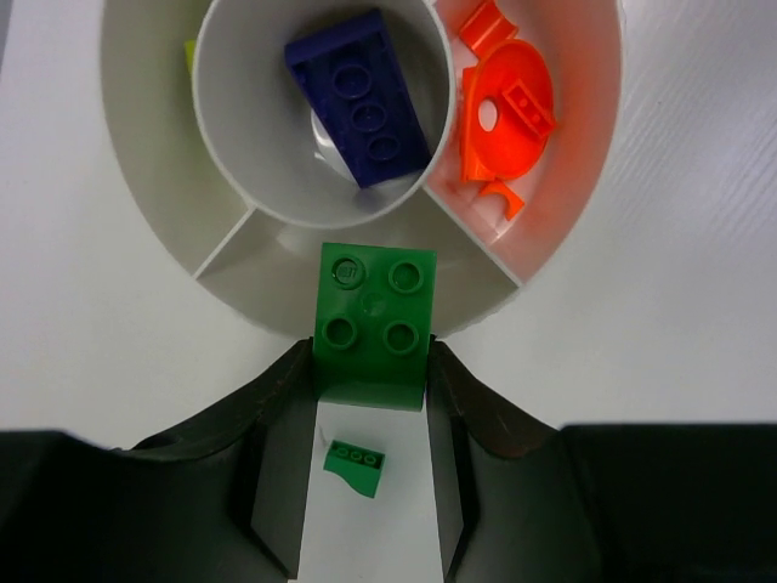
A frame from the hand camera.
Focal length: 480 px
1. Which vertical edge of the picture, left or right, is furthest from the round white dish at <158, 231>?
right
2. Is the claim 'the green four-stud brick at <374, 313> is nearer the camera than the small green brick at <355, 465>' false?
no
